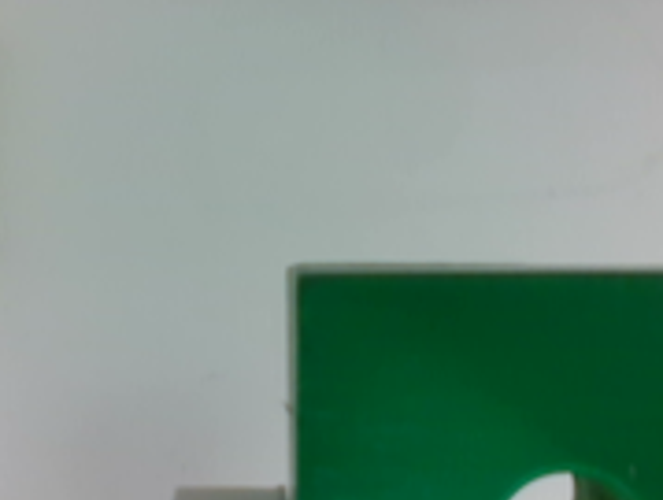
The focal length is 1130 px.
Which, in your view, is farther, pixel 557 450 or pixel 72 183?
pixel 72 183

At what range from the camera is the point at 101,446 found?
290 millimetres

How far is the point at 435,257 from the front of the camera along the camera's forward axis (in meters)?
0.293

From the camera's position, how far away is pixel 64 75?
0.935 feet

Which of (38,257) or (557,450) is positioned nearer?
(557,450)

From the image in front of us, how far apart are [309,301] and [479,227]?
181mm

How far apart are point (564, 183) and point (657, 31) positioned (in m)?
0.045

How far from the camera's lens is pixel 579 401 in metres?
0.119

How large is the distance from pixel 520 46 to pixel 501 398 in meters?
0.188

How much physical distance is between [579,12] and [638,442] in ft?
0.631

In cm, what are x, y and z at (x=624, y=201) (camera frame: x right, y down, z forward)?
(7.4, -1.2, 29.5)

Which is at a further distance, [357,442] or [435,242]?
[435,242]

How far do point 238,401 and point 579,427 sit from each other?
0.181 metres

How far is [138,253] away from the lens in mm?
288

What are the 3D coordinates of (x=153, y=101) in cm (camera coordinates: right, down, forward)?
(-4.5, -3.8, 28.6)

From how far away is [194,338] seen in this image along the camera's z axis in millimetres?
290

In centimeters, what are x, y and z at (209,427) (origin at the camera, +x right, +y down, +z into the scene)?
(-3.1, 4.6, 29.2)

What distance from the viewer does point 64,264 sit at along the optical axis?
0.943ft

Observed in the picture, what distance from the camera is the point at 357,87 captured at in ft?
0.949

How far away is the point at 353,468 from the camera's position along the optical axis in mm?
118

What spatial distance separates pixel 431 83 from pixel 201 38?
0.196ft
